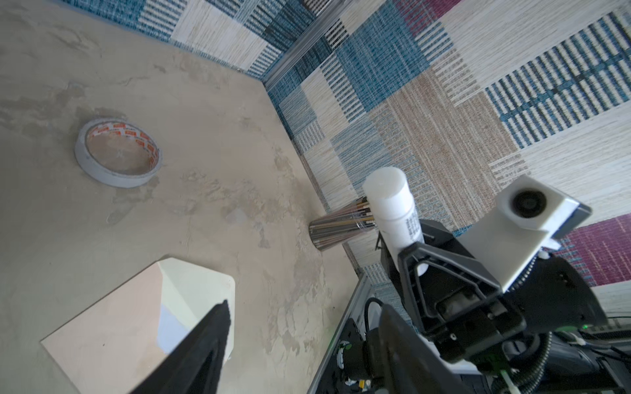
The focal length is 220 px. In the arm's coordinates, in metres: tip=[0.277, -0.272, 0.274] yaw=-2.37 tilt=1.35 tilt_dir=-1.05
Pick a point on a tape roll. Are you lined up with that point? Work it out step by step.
Tape roll: pixel (117, 153)
Spot straight below the gripper: (107, 378)
Offset right in the image: about -0.111 m (as if seen from straight overhead; perspective puts the point's pixel right of the landing spot)
Offset up in the image: about 0.228 m
Image right, in the arm's axes = (cos(yaw), sin(yaw)) = (cos(-2.37), sin(-2.37)) = (-0.717, -0.697)
Image up, in the arm's axes = (-sin(yaw), cos(yaw)) = (0.697, -0.717)
Move = offset right * image right + offset up * image up = -0.111 * (-0.717, -0.697) + 0.228 * (0.697, -0.717) = (0.239, -0.086) m
New position = tip + move = (0.277, -0.272) + (0.239, -0.086) = (0.516, -0.358) m
Length of the move = sqrt(0.239^2 + (-0.086)^2) = 0.254 m
Lined up (within 0.02 m)? 0.254 >= 0.02, so no
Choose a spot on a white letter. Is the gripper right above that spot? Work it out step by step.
White letter: pixel (171, 327)
Spot straight below the gripper: (107, 378)
Offset right in the image: about 0.042 m
Offset up in the image: about 0.049 m
Image right, in the arm's axes = (cos(yaw), sin(yaw)) = (cos(-2.37), sin(-2.37)) = (-0.717, -0.697)
Image up, in the arm's axes = (-sin(yaw), cos(yaw)) = (0.697, -0.717)
Move = offset right * image right + offset up * image up = 0.042 * (-0.717, -0.697) + 0.049 * (0.697, -0.717) = (0.004, -0.064) m
New position = tip + move = (0.277, -0.272) + (0.004, -0.064) = (0.281, -0.336) m
Length of the move = sqrt(0.004^2 + (-0.064)^2) = 0.064 m
Lined up (within 0.02 m)? 0.064 >= 0.02, so no
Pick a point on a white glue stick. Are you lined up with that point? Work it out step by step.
White glue stick: pixel (393, 207)
Spot straight below the gripper: (107, 378)
Offset right in the image: about 0.028 m
Offset up in the image: about 0.049 m
Image right, in the arm's axes = (cos(yaw), sin(yaw)) = (cos(-2.37), sin(-2.37)) = (-0.717, -0.697)
Image up, in the arm's axes = (-sin(yaw), cos(yaw)) = (0.697, -0.717)
Move = offset right * image right + offset up * image up = 0.028 * (-0.717, -0.697) + 0.049 * (0.697, -0.717) = (0.014, -0.055) m
New position = tip + move = (0.277, -0.272) + (0.014, -0.055) = (0.291, -0.327) m
Length of the move = sqrt(0.014^2 + (-0.055)^2) = 0.057 m
Lined up (within 0.02 m)? 0.057 >= 0.02, so no
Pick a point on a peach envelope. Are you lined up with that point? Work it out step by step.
Peach envelope: pixel (109, 327)
Spot straight below the gripper: (107, 378)
Offset right in the image: about -0.019 m
Offset up in the image: about 0.038 m
Image right, in the arm's axes = (cos(yaw), sin(yaw)) = (cos(-2.37), sin(-2.37)) = (-0.717, -0.697)
Image up, in the arm's axes = (-sin(yaw), cos(yaw)) = (0.697, -0.717)
Move = offset right * image right + offset up * image up = -0.019 * (-0.717, -0.697) + 0.038 * (0.697, -0.717) = (0.040, -0.014) m
New position = tip + move = (0.277, -0.272) + (0.040, -0.014) = (0.317, -0.286) m
Length of the move = sqrt(0.040^2 + (-0.014)^2) = 0.042 m
Lined up (within 0.02 m)? 0.042 >= 0.02, so no
